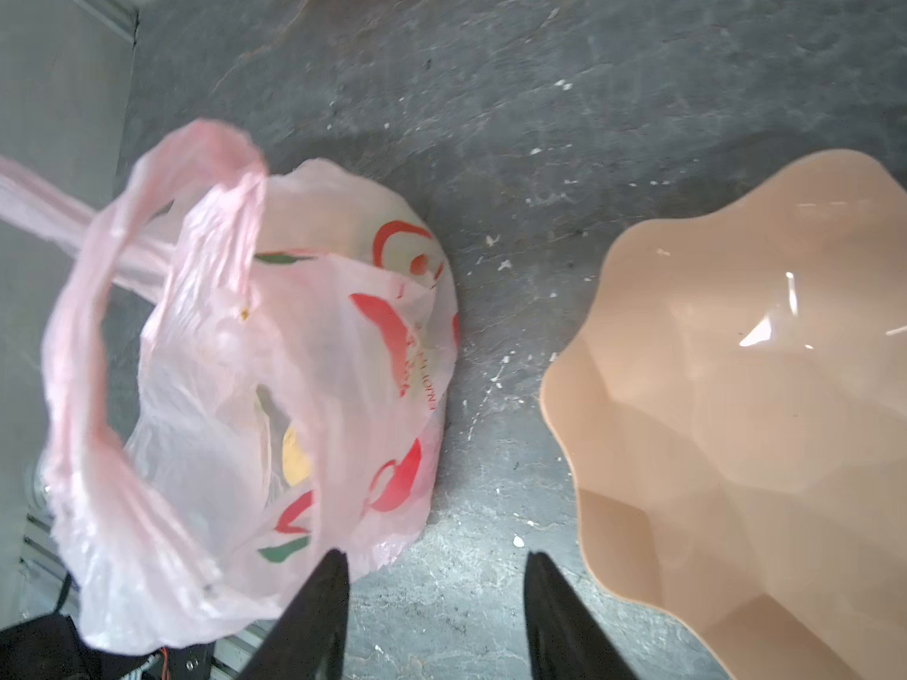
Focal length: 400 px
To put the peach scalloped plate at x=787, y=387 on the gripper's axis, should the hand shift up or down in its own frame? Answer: Down
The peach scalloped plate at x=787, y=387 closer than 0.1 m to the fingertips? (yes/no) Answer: No
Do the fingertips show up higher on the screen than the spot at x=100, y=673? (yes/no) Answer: Yes
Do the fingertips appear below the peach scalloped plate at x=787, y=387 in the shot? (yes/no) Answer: Yes
